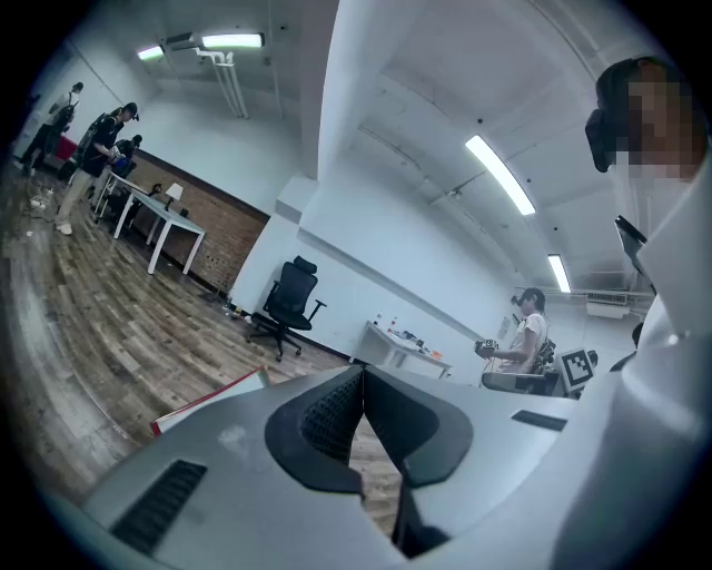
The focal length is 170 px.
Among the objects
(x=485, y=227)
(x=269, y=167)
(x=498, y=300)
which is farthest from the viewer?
(x=498, y=300)

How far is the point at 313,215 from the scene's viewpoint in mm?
2265

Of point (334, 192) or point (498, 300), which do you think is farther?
point (498, 300)

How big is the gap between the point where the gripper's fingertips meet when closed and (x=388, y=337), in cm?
191.1

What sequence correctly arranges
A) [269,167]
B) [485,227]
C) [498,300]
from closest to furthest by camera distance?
[269,167]
[485,227]
[498,300]

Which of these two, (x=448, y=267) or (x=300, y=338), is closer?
(x=300, y=338)

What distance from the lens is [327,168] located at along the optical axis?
7.019ft

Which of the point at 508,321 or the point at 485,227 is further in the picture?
the point at 508,321

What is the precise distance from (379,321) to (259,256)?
1992 millimetres

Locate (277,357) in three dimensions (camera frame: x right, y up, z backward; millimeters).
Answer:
(-869, -768, -1578)

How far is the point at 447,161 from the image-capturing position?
2.016 meters

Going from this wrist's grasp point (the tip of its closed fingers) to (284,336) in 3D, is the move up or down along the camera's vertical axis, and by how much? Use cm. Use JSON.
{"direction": "down", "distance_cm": 59.1}

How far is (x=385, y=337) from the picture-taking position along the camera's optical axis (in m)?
1.977

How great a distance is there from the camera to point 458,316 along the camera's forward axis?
3.010 meters

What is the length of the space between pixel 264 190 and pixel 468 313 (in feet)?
13.903

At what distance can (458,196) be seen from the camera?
6.699ft

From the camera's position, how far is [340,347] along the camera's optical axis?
8.482ft

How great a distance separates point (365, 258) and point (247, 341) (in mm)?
1875

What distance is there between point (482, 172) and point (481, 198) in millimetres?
527

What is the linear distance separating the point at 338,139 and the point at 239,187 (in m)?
1.596

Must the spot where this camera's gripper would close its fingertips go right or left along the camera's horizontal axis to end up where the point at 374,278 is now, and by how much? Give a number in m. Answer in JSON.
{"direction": "right", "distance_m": 0.208}

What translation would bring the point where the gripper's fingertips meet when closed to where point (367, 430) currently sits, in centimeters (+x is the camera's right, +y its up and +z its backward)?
(5.2, -120.7, -107.9)

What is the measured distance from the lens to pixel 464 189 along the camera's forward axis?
229.6 centimetres

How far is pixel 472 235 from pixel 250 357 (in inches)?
158.44

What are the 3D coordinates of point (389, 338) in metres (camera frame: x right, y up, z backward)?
(0.334, -0.624, -1.863)

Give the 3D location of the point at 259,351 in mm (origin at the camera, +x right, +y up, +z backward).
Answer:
(-1052, -696, -1538)

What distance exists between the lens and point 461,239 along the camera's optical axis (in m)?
2.944
